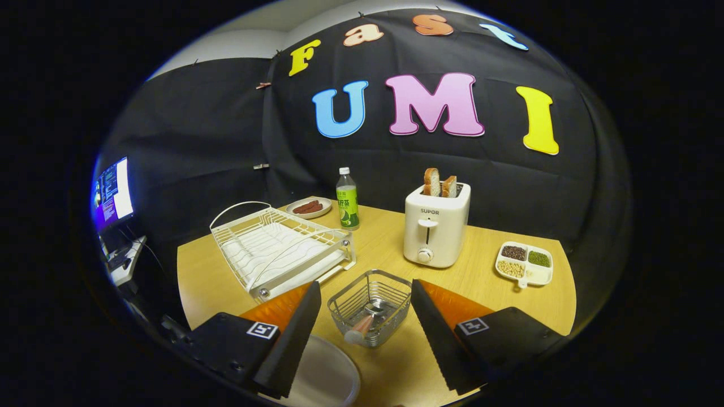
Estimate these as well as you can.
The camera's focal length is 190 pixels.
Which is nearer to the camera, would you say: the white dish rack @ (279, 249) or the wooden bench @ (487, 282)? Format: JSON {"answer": "wooden bench"}
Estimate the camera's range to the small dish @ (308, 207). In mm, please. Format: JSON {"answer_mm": 744}
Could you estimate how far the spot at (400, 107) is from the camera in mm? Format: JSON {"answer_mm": 579}
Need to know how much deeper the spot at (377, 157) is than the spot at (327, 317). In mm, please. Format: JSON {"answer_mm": 460}
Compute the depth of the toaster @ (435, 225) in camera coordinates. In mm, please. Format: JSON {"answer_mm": 317}
